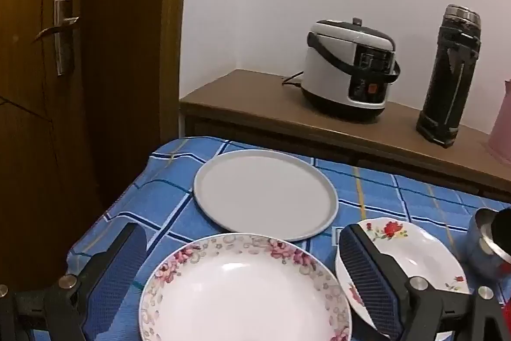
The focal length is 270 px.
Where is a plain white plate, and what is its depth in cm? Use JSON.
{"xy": [259, 191], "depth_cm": 37.3}
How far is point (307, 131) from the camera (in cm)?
49.5
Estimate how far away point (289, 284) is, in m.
0.24
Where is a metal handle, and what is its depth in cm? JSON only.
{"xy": [65, 22], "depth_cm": 37.6}
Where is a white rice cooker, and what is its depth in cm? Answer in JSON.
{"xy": [350, 68], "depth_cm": 47.6}
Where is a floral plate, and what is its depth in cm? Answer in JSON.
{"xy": [247, 321], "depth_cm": 19.8}
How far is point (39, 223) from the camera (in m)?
0.44
